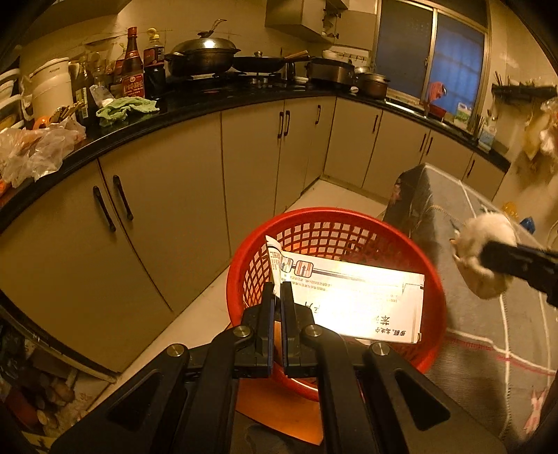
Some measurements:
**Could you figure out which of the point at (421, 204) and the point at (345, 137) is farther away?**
point at (345, 137)

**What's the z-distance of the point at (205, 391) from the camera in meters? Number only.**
0.047

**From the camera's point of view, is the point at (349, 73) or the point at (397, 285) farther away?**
point at (349, 73)

